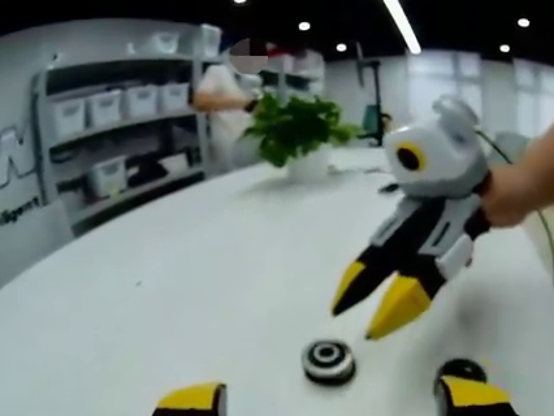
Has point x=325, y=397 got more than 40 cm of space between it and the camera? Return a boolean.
False

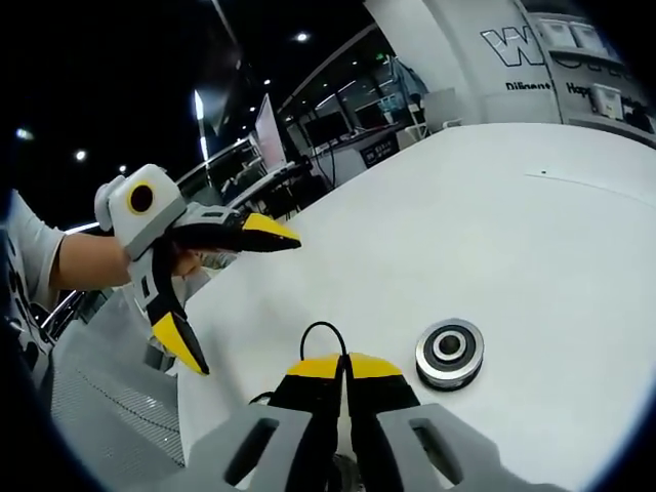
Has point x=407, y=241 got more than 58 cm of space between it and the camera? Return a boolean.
False

